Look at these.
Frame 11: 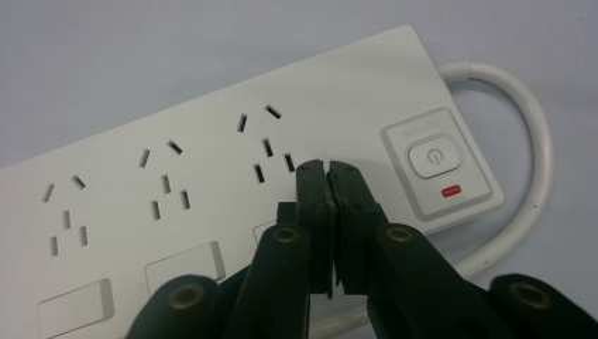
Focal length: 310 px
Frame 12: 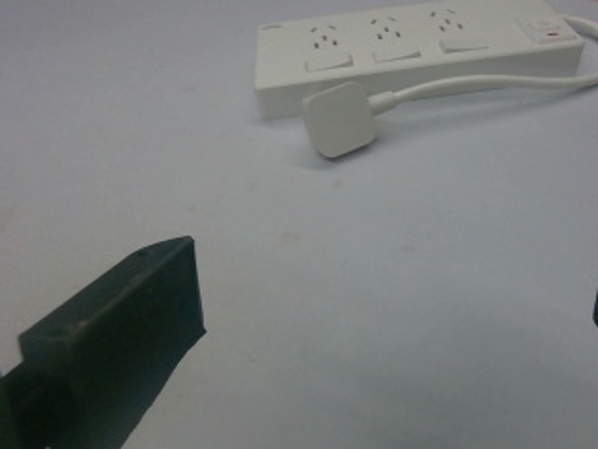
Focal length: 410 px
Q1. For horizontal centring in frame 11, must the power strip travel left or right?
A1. Right

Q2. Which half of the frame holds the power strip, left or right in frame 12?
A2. Right

